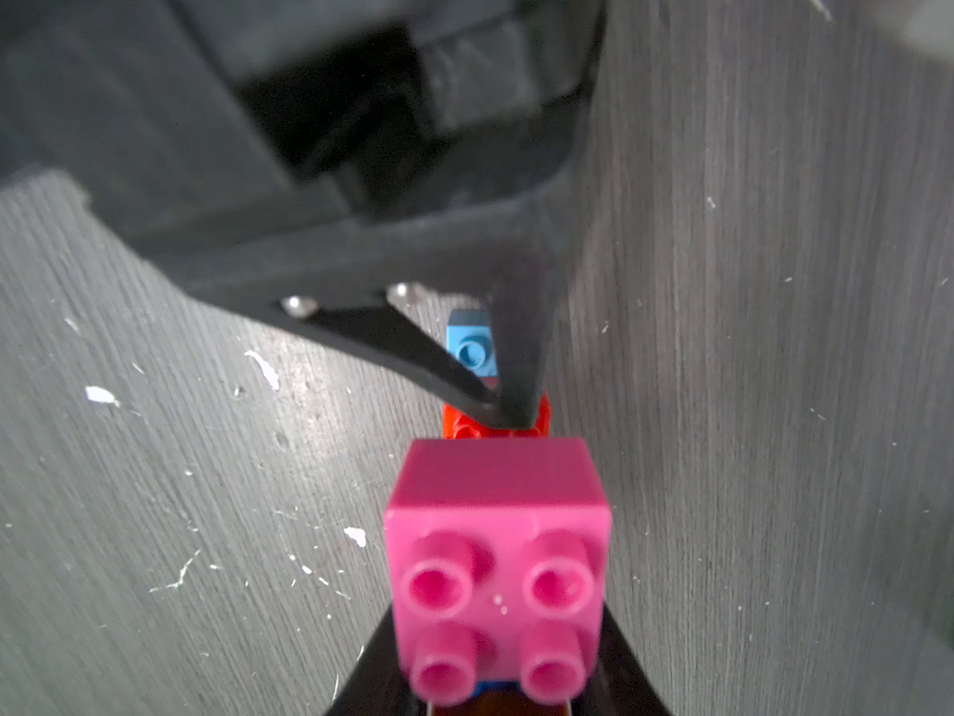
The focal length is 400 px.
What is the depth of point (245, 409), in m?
0.15
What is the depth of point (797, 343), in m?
0.16
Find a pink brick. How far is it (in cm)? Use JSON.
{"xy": [499, 518], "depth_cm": 5.6}
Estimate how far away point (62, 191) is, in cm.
12.6
